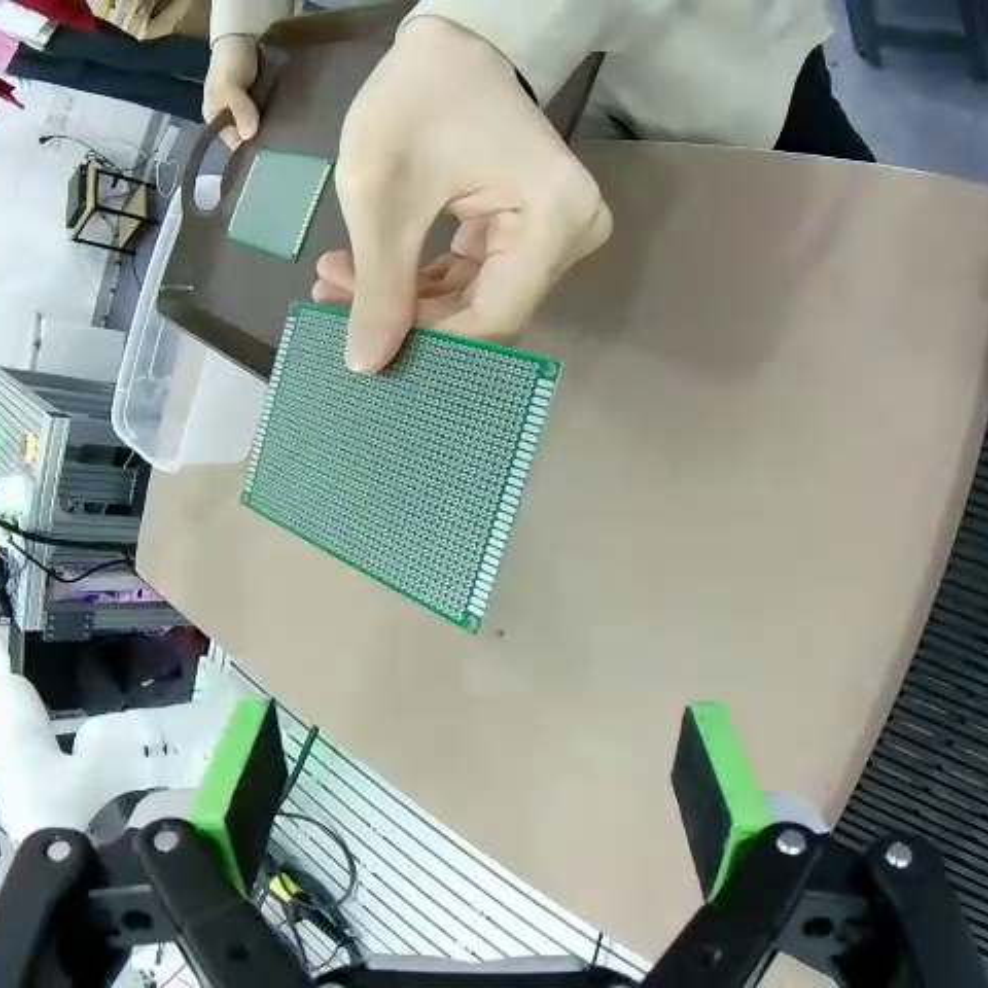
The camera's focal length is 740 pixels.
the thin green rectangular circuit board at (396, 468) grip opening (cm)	8
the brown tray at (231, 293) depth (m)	0.55
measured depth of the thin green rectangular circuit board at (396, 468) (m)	0.25
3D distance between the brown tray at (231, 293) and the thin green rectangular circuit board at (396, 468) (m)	0.38
